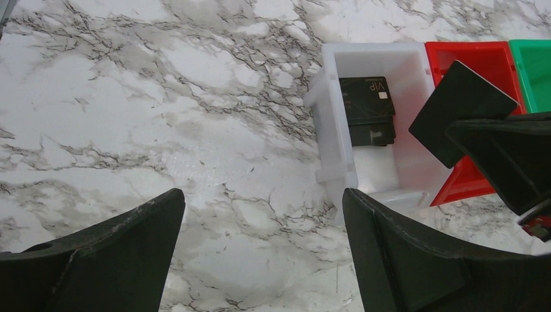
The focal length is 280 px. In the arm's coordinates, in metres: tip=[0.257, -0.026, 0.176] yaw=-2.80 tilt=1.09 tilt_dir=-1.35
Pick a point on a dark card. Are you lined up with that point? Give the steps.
Dark card: at (465, 97)
Going straight down, the gripper lands at: (237, 207)
Offset right in the picture ≈ 0.155 m
Offset up in the picture ≈ 0.075 m
Picture right, in the arm's axes = (cos(yaw), sin(yaw)) = (cos(-2.80), sin(-2.80)) = (-0.942, -0.335)
Picture up, in the arm's axes = (-sin(yaw), cos(yaw)) = (0.335, -0.942)
Move = offset right × picture right + offset up × picture up = 0.155 × (-0.942, -0.335) + 0.075 × (0.335, -0.942) = (-0.121, -0.123) m
New position = tip + move = (0.257, -0.026) + (-0.121, -0.123) = (0.136, -0.149) m
Length of the move = √((-0.121)² + (-0.123)²) = 0.173 m
Lined up (within 0.02 m)? 0.173 ≥ 0.02, so no
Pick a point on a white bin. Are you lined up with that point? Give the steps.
White bin: at (396, 171)
Going straight down, the gripper lands at: (237, 207)
Offset right in the picture ≈ 0.199 m
Offset up in the picture ≈ 0.045 m
Picture right, in the arm's axes = (cos(yaw), sin(yaw)) = (cos(-2.80), sin(-2.80)) = (-0.942, -0.335)
Picture up, in the arm's axes = (-sin(yaw), cos(yaw)) = (0.335, -0.942)
Move = offset right × picture right + offset up × picture up = 0.199 × (-0.942, -0.335) + 0.045 × (0.335, -0.942) = (-0.172, -0.109) m
New position = tip + move = (0.257, -0.026) + (-0.172, -0.109) = (0.085, -0.135) m
Length of the move = √((-0.172)² + (-0.109)²) = 0.204 m
Lined up (within 0.02 m)? 0.204 ≥ 0.02, so no
